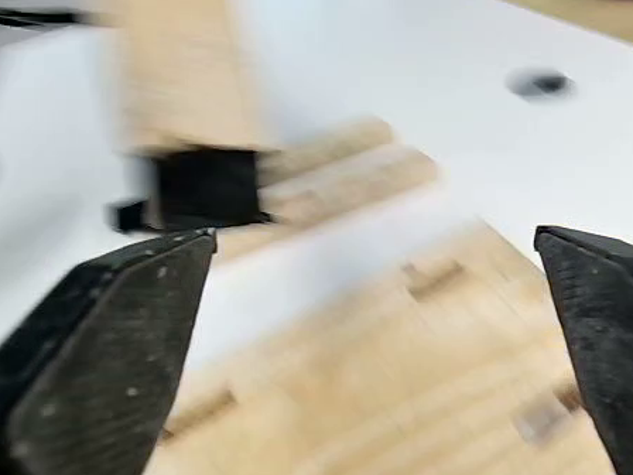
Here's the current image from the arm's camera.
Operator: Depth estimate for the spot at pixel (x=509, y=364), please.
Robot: Estimated at 7.7 in.
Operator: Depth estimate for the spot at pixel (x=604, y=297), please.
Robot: Estimated at 2.7 in.
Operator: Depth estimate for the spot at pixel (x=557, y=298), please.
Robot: Estimated at 3.5 in.
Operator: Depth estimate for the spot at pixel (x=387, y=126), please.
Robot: Estimated at 16.0 in.
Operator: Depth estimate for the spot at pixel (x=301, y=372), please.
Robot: Estimated at 8.6 in.
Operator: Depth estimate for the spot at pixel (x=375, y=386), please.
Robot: Estimated at 8.0 in.
